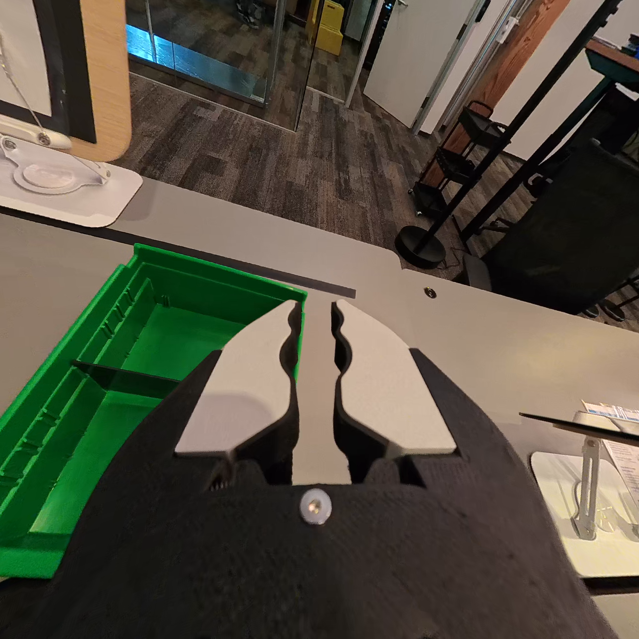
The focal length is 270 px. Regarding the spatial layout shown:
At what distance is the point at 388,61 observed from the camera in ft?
11.012

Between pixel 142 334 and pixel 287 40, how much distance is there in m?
5.598

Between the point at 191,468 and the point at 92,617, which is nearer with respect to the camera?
the point at 92,617

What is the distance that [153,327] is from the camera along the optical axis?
1.204 ft

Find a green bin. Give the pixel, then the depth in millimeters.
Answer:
(104,331), 281 millimeters

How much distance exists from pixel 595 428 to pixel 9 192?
85.7cm

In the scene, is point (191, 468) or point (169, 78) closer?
point (191, 468)

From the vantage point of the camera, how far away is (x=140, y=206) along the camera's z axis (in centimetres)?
47.6

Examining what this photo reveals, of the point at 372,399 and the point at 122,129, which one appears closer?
the point at 372,399

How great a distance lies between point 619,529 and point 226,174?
2.190 meters

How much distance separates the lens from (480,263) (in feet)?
3.098

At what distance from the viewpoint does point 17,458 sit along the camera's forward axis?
0.690 ft

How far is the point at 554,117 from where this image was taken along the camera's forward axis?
12.507 feet

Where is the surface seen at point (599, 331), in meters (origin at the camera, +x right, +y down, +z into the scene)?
(0.859, 0.038, 0.823)

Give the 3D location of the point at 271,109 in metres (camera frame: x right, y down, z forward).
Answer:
(-0.463, -2.010, 2.563)

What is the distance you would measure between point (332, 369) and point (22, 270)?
44.3cm

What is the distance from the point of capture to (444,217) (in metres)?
1.744

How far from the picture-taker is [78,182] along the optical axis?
0.450 meters
